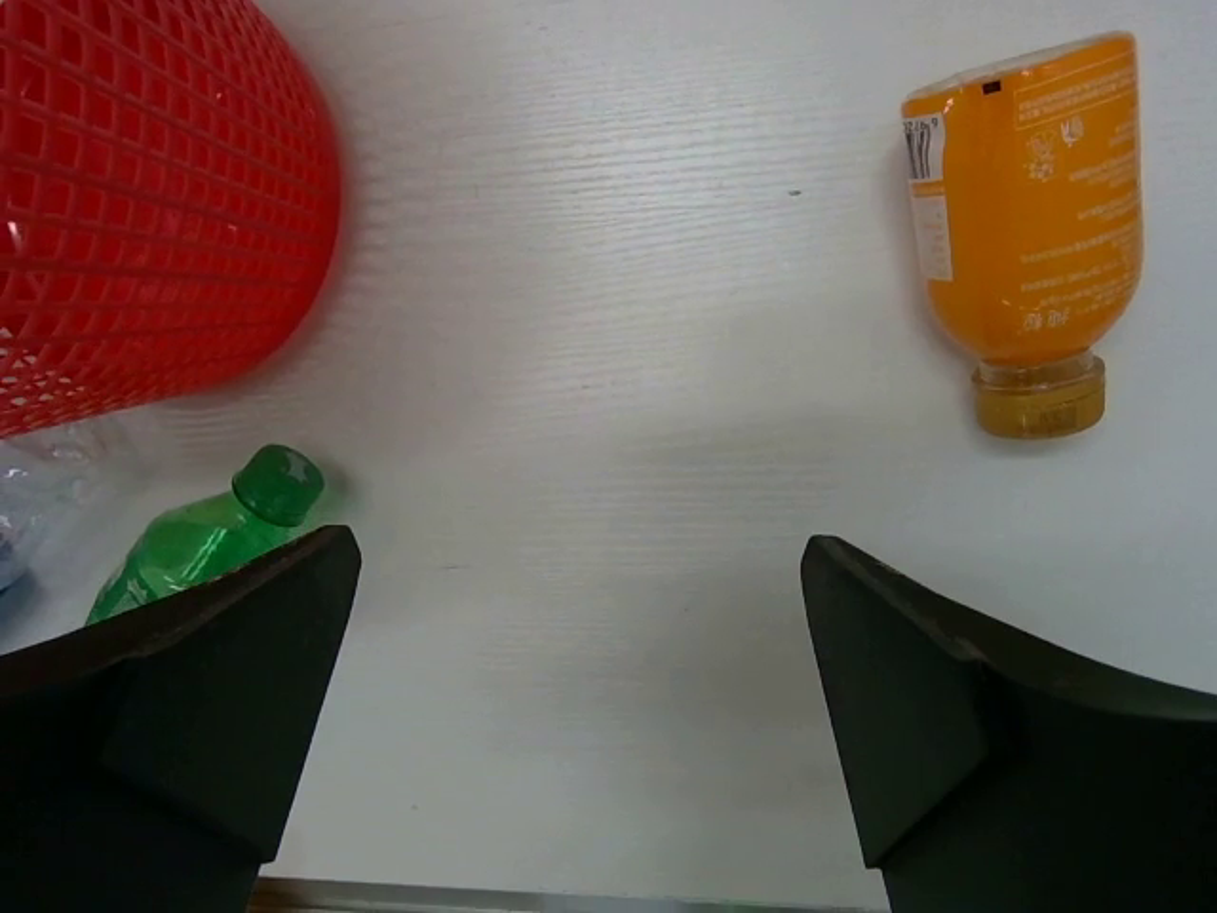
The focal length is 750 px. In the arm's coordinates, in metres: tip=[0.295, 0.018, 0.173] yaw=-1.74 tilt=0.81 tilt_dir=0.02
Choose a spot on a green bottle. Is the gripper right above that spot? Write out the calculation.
Green bottle: pixel (200, 541)
Spot straight below the gripper: (669, 473)
Error right in the picture ≈ -0.183 m
Error up in the picture ≈ -0.028 m
Picture right, in the arm's axes = (cos(yaw), sin(yaw)) = (cos(-1.74), sin(-1.74)) = (-0.168, -0.986)
Picture up, in the arm's axes = (-sin(yaw), cos(yaw)) = (0.986, -0.168)
Move = error right × picture right + error up × picture up = -0.183 × (-0.168, -0.986) + (-0.028) × (0.986, -0.168) = (0.003, 0.185) m
New position = tip + move = (0.295, 0.018) + (0.003, 0.185) = (0.298, 0.203) m
Length of the move = √(0.003² + 0.185²) = 0.185 m
Lined up (within 0.02 m)? 0.185 ≥ 0.02, so no
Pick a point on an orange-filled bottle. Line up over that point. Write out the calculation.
Orange-filled bottle: pixel (1023, 143)
Spot straight below the gripper: (669, 473)
Error right in the picture ≈ 0.106 m
Error up in the picture ≈ 0.103 m
Picture right, in the arm's axes = (cos(yaw), sin(yaw)) = (cos(-1.74), sin(-1.74)) = (-0.168, -0.986)
Picture up, in the arm's axes = (-sin(yaw), cos(yaw)) = (0.986, -0.168)
Move = error right × picture right + error up × picture up = 0.106 × (-0.168, -0.986) + 0.103 × (0.986, -0.168) = (0.084, -0.122) m
New position = tip + move = (0.295, 0.018) + (0.084, -0.122) = (0.379, -0.104) m
Length of the move = √(0.084² + (-0.122)²) = 0.148 m
Lined up before moving (within 0.02 m)? 0.148 ≥ 0.02, so no
